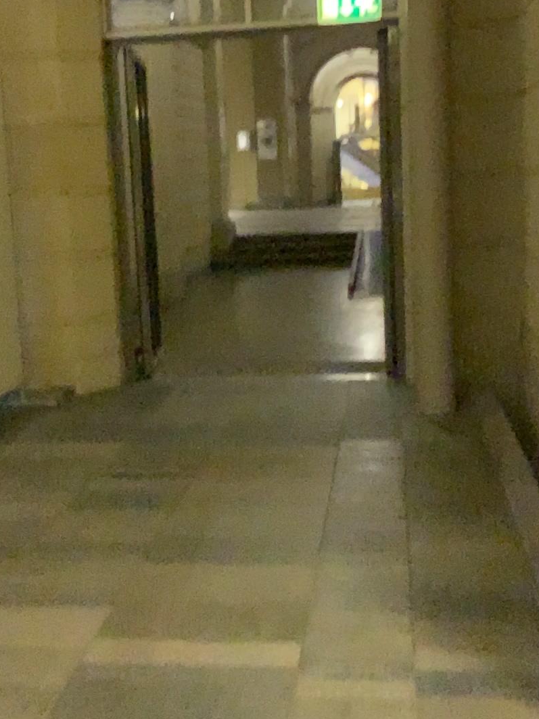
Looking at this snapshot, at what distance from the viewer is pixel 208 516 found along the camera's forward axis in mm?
4154

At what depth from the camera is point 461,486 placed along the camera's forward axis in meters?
4.52

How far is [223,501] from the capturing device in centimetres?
433

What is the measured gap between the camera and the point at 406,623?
10.4 feet

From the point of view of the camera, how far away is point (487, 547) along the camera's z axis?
148 inches

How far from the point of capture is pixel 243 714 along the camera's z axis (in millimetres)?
2671

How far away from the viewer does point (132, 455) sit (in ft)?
16.4
